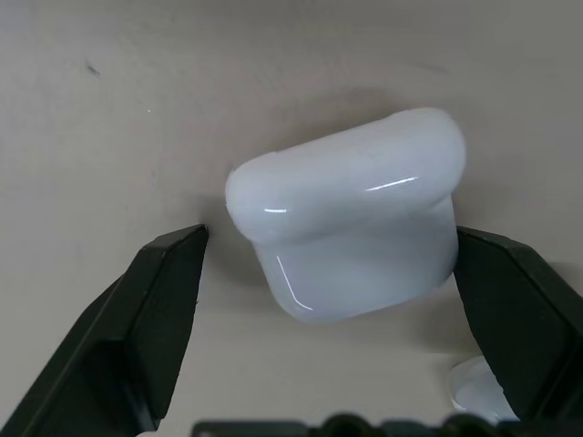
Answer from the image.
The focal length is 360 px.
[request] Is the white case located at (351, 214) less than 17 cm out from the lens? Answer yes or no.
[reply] Yes
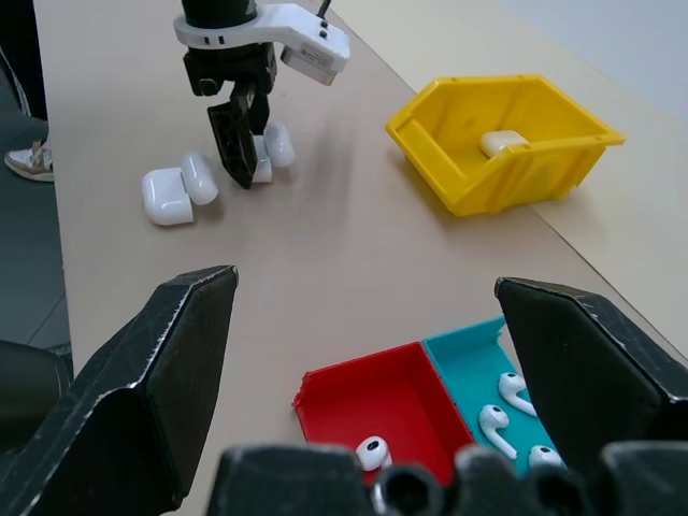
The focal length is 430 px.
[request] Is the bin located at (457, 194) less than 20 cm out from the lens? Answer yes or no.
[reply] No
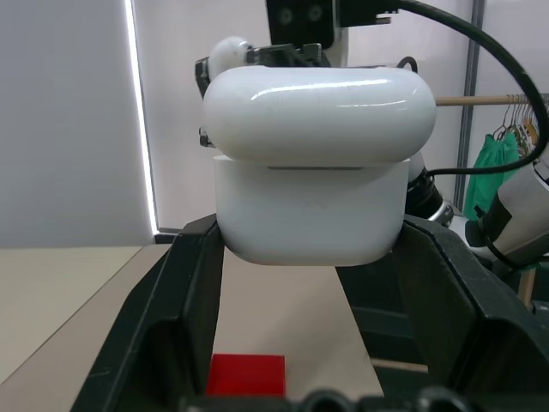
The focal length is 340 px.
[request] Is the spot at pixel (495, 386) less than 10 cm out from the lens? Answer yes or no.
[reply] Yes
